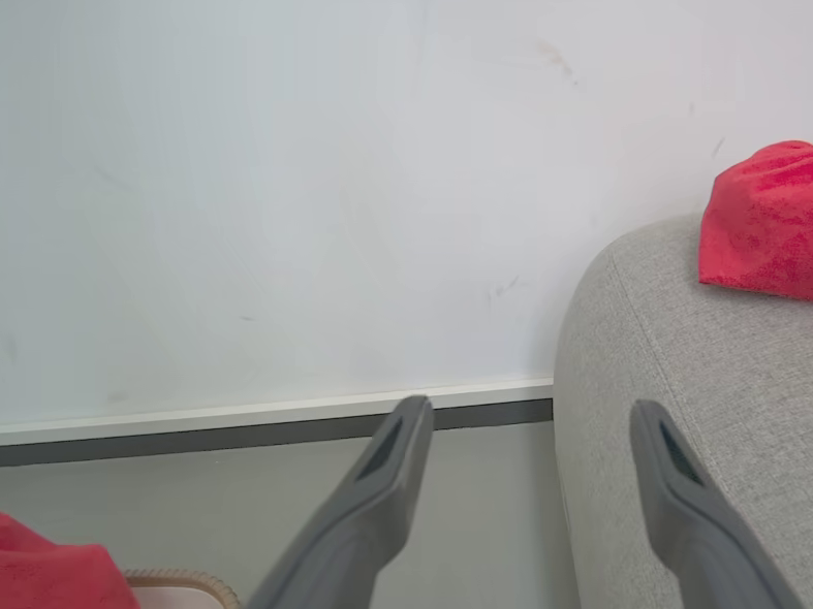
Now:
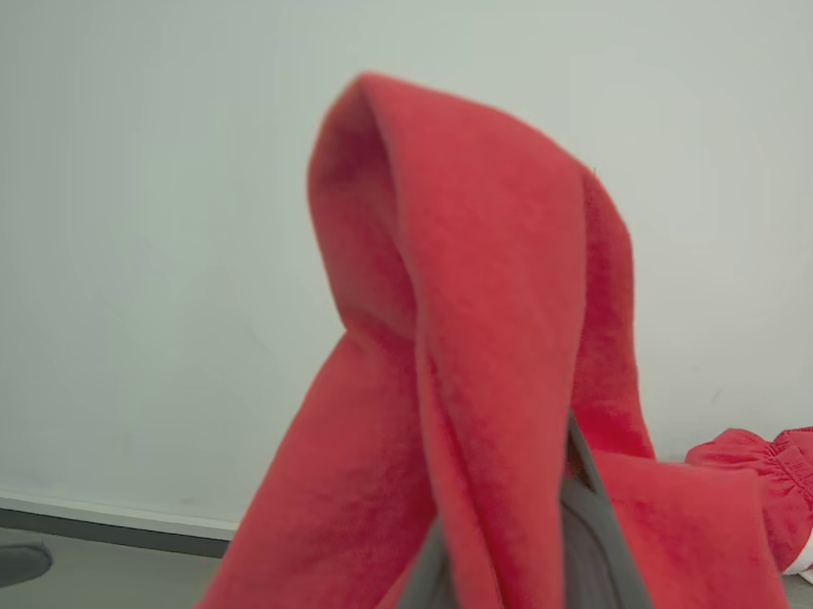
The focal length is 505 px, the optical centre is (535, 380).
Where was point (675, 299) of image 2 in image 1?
[658, 4]
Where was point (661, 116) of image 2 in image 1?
out of view
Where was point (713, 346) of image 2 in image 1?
[712, 70]
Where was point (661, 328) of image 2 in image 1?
[644, 53]
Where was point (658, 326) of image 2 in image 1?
[640, 50]
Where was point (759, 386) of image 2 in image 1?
[772, 120]
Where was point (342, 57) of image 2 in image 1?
out of view
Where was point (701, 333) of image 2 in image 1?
[697, 53]
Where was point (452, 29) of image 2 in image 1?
out of view
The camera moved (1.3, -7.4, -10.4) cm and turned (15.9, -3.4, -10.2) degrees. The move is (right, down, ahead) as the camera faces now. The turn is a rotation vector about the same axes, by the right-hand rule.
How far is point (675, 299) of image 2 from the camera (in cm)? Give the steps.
Match in image 1: (658, 4)
Lens distortion: too large to triangulate
Depth by eye ~ 57.3 cm
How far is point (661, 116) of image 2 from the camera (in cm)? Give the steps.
Match in image 1: out of view, so can't triangulate
Depth by eye ~ 50.2 cm
